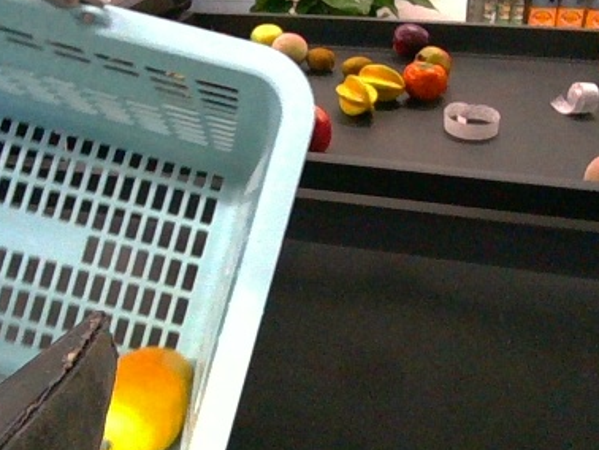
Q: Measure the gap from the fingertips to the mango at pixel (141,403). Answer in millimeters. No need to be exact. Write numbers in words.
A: Three hundred forty-seven millimetres.
